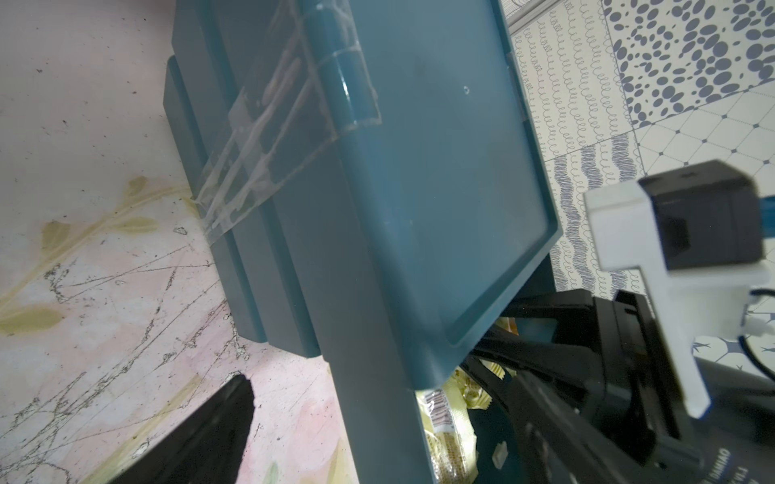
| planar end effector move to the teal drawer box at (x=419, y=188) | Right: 1.4 cm and up: 5.6 cm |
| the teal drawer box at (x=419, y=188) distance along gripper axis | 3.9 cm |
